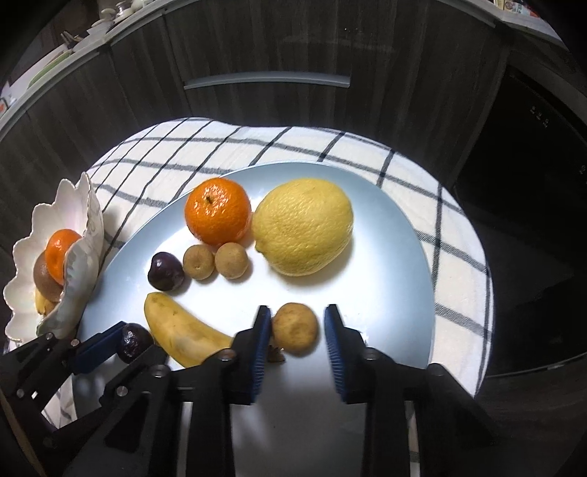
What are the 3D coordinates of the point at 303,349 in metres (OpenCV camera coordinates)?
(0.004, 0.052, 0.114)

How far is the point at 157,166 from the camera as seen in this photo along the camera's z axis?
0.751 feet

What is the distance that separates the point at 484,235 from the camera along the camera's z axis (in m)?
0.404

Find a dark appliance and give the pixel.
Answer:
(531,154)

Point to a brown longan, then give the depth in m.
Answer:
[294,327], 0.110 m

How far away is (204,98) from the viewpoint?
629 mm

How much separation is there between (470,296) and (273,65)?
712 millimetres

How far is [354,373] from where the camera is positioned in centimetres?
7.1

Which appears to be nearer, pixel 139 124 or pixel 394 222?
pixel 394 222

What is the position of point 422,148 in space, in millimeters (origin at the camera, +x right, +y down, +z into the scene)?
(397, -332, 582)

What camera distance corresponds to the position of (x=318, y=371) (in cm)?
11.8

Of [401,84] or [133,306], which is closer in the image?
[133,306]

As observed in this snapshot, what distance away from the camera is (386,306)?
0.422ft

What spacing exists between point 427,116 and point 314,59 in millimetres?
357

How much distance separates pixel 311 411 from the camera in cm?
10.6

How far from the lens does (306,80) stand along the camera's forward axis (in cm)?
51.2

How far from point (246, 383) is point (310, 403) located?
0.213 ft

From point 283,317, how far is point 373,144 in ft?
0.694

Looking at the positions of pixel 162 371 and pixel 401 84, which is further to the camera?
pixel 401 84
